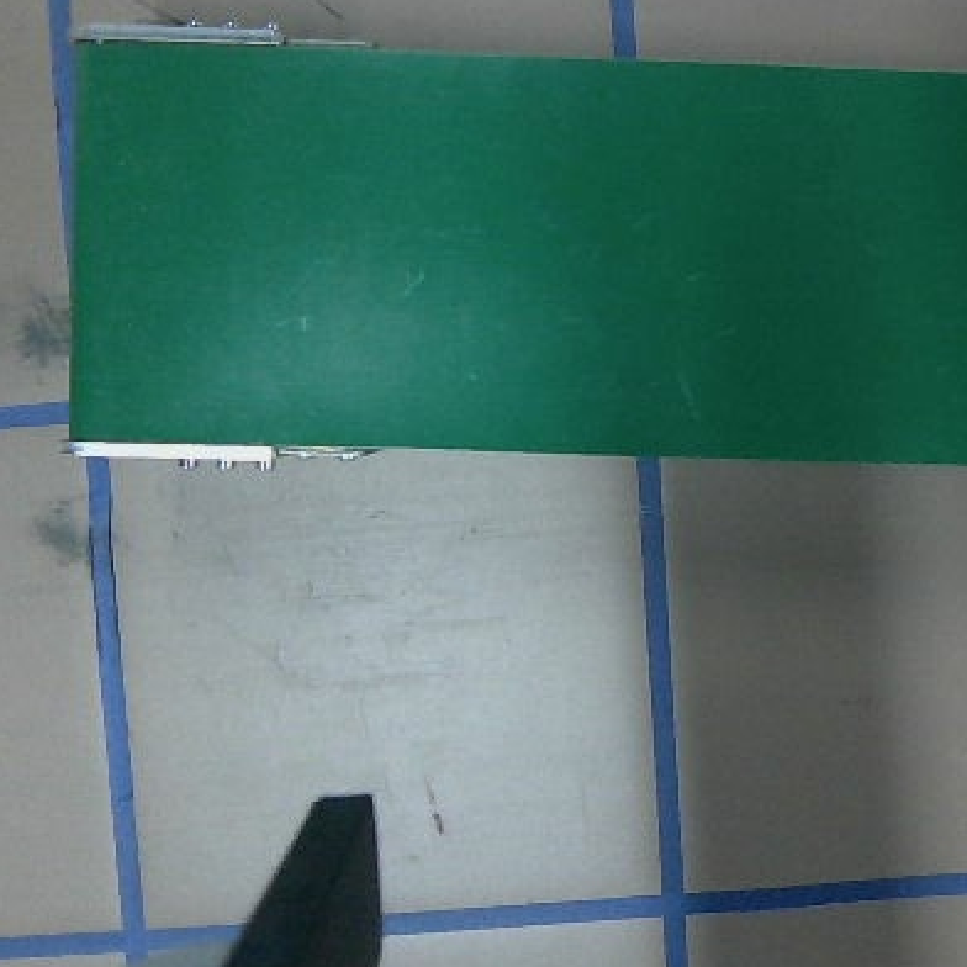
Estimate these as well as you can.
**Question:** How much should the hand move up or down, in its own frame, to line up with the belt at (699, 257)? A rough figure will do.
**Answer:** Move the gripper 3 inches up.

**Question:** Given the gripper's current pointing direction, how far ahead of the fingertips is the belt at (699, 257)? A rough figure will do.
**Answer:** 11 inches from the fingertips.

